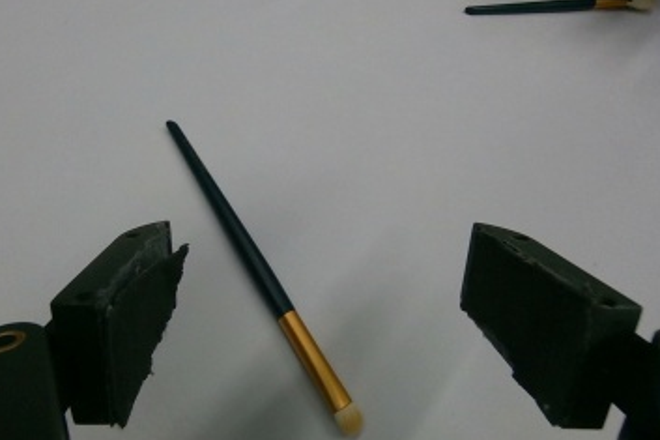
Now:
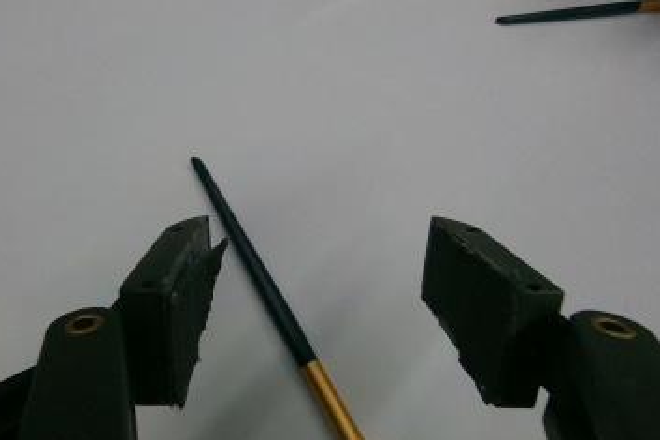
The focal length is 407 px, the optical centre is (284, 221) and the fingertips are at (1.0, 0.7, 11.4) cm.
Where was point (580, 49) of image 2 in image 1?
[543, 40]
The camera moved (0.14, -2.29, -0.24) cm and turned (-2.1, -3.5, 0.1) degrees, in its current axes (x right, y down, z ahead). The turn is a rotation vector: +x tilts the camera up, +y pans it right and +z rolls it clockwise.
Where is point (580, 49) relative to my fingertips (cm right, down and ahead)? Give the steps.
Match in image 1: (543, 40)
Lens distortion: small
Corrected for the turn = (543, 40) rotated by (2.1, 3.5, -0.1) degrees = (584, 13)
Disparity in y = 13 − 49 = -36 px
Pixels from centre = 13 − 221 = -208 px
Depth = (focal length × move down − pixels from centre × move ahead) ÷ disparity = (407 × (-2.29) − (-208) × (-0.24)) ÷ (-36) = (-932.03 − 49.92) ÷ (-36) = -981.95 ÷ (-36) = 27.3 cm
Right of the camera ≈ 20.1 cm
Down from the camera ≈ -11.6 cm
Offset = (right, down, depth) − fingertips = (20.1, -11.6, 27.3) − (1.0, 0.7, 11.4) = (19.1, -12.3, 15.9) cm
Between the fingers? no
